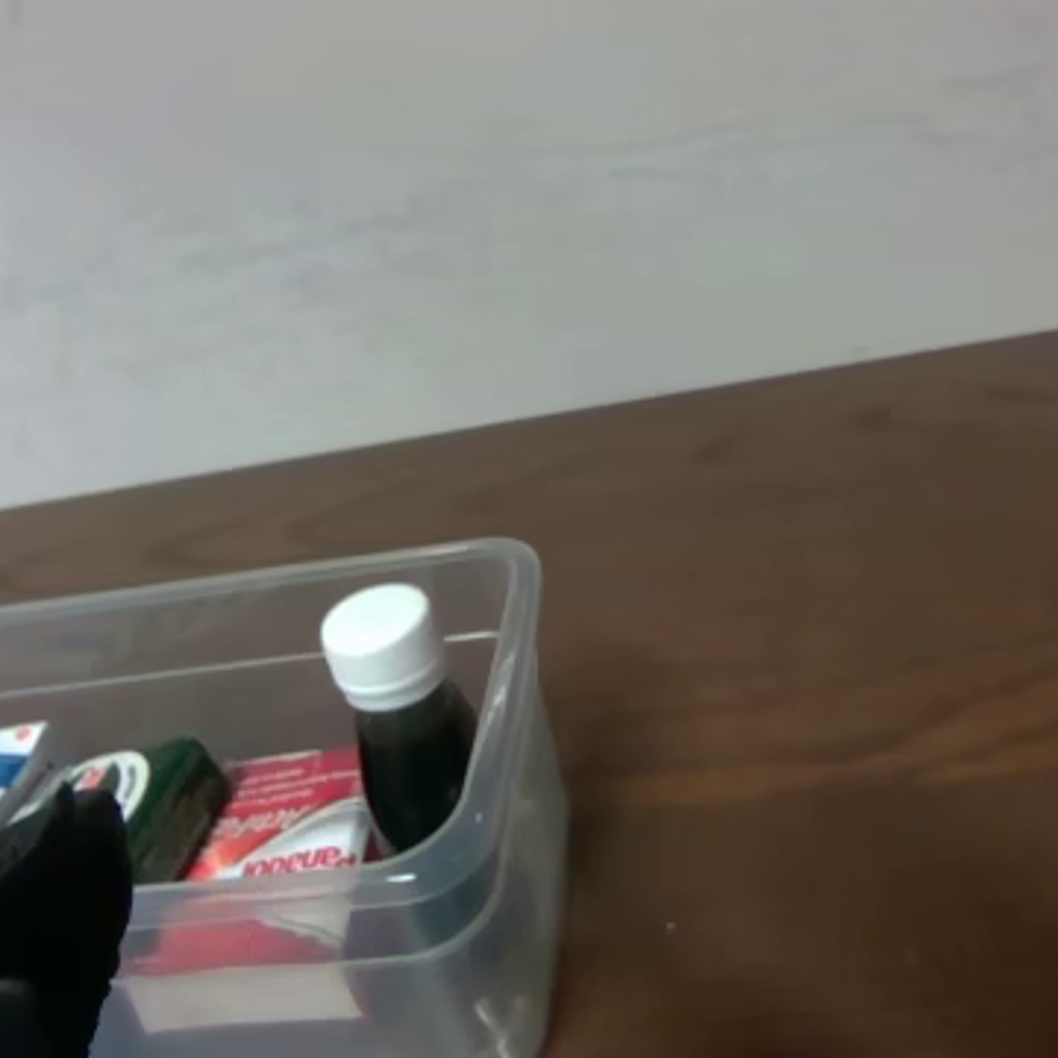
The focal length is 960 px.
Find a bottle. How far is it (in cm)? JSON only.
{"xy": [415, 721], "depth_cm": 24.4}
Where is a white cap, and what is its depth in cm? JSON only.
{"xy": [383, 645], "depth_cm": 23.6}
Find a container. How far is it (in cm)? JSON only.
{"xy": [142, 665], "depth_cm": 32.6}
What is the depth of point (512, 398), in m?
0.61
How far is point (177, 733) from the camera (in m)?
0.34
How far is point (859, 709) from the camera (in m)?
0.34
